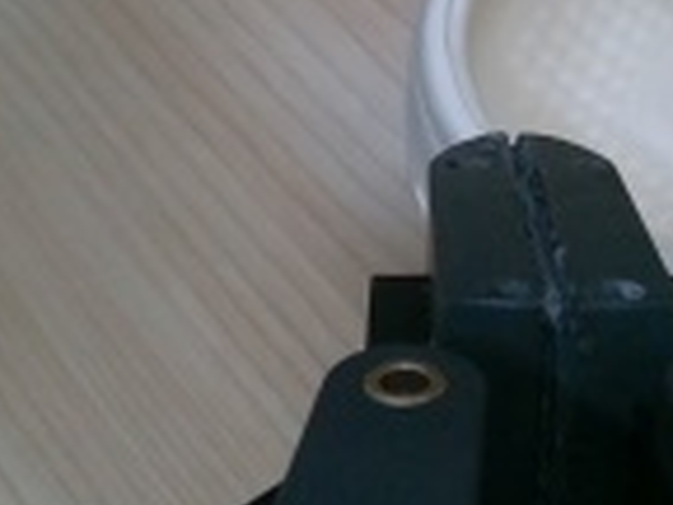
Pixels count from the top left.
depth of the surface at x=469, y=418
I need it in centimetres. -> ~7.0 cm
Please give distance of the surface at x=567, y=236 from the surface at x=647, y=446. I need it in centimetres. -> ~1.9 cm
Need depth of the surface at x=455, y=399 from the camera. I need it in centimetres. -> ~7.2 cm
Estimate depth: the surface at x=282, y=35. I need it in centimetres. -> ~20.8 cm
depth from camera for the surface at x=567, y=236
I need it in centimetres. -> ~8.6 cm
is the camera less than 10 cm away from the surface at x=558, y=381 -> yep
